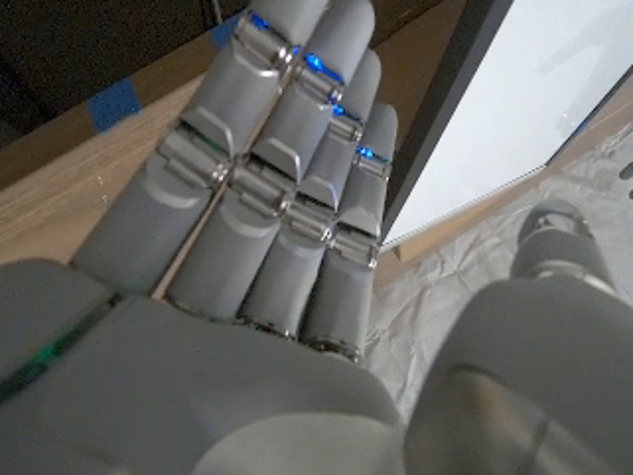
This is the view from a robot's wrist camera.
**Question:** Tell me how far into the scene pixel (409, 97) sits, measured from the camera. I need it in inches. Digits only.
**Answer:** 10.4

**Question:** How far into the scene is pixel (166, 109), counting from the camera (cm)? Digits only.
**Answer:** 22.4

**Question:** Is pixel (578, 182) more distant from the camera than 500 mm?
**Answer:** yep

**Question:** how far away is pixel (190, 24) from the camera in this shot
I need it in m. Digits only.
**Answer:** 1.245

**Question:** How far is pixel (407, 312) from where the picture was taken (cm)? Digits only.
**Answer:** 87.8

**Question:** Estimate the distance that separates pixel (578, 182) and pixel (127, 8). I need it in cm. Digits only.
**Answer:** 115.8

